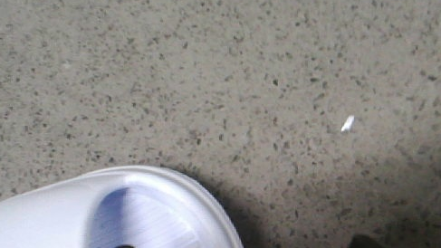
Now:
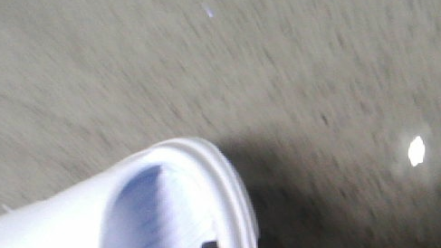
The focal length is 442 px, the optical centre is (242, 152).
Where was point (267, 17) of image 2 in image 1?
out of view
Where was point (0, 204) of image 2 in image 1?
out of view
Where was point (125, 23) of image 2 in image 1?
out of view
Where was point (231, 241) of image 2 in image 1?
moved
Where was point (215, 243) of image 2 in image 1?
moved
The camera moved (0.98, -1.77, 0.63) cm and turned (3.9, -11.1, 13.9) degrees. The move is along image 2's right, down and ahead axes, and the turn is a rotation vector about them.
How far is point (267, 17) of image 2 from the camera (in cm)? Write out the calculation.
In image 1: out of view, so can't triangulate
Depth ≈ 22.0 cm
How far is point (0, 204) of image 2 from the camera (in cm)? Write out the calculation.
In image 1: out of view, so can't triangulate
Depth ≈ 32.3 cm
